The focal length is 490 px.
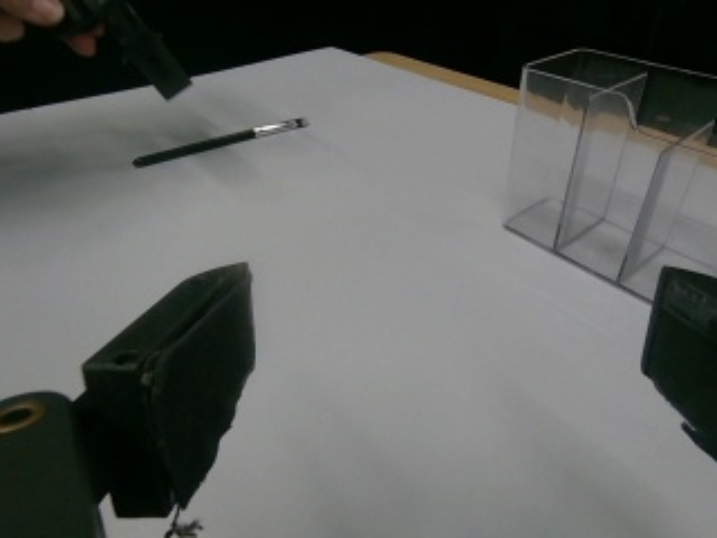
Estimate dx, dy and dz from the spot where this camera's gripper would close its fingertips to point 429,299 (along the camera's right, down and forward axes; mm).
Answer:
(20, 10, 150)

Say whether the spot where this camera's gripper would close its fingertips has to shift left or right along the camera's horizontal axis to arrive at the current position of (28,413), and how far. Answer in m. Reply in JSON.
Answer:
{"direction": "left", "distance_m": 0.060}

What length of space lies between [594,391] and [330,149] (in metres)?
0.293

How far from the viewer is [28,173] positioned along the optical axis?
40.5 cm

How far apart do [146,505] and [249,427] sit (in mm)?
140

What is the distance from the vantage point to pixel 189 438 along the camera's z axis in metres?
0.072

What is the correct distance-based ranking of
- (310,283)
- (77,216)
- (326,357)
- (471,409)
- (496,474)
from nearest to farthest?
(496,474) < (471,409) < (326,357) < (310,283) < (77,216)

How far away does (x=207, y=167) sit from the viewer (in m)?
0.402

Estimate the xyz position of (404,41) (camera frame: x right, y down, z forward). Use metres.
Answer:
(0.150, -0.729, 1.549)

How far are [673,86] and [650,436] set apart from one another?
0.183 metres

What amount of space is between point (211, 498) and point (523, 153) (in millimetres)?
230

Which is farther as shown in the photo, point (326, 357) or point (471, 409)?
point (326, 357)

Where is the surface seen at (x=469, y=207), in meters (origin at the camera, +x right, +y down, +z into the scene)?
(0.078, -0.043, 0.334)

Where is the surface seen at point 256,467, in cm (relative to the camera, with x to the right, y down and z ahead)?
(-3.9, 7.6, 19.1)

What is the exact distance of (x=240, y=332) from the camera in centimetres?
8.7

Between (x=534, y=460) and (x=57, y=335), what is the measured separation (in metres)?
0.234

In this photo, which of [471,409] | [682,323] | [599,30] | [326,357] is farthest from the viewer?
[599,30]

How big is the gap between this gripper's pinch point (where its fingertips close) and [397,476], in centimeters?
10.2

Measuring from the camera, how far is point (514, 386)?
21.2cm

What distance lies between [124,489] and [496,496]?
14.3 centimetres

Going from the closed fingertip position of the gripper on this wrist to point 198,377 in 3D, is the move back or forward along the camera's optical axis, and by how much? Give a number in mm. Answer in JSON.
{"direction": "back", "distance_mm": 38}

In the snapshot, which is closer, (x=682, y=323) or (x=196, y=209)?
(x=682, y=323)

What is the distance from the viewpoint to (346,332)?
0.246 metres

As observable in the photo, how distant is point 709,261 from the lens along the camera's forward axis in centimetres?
21.6

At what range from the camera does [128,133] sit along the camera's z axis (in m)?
0.464

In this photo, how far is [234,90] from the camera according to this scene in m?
0.552

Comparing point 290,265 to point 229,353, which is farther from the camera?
point 290,265
